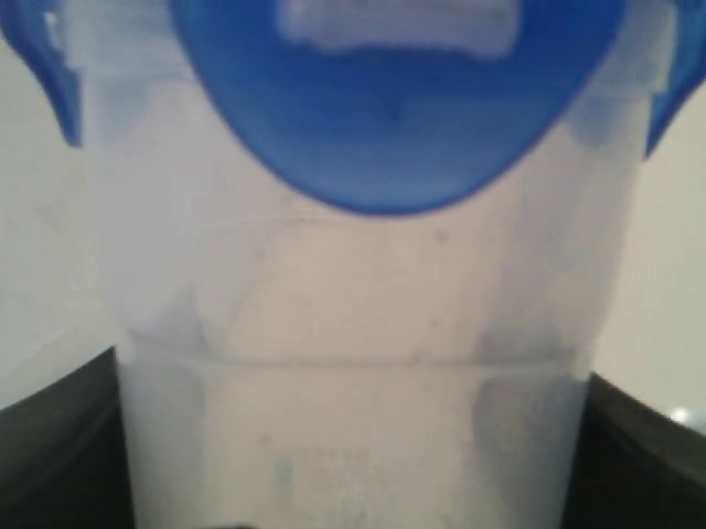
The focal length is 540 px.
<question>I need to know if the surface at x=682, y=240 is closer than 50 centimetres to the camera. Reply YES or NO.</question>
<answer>YES</answer>
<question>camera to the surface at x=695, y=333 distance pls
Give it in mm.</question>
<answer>295 millimetres</answer>
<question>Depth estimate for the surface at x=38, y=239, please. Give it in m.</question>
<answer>0.469 metres</answer>
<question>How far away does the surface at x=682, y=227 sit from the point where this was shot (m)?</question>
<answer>0.345 metres</answer>
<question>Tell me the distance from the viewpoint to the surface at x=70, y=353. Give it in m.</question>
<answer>0.465 metres</answer>
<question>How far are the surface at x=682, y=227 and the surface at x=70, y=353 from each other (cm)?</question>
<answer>47.4 centimetres</answer>
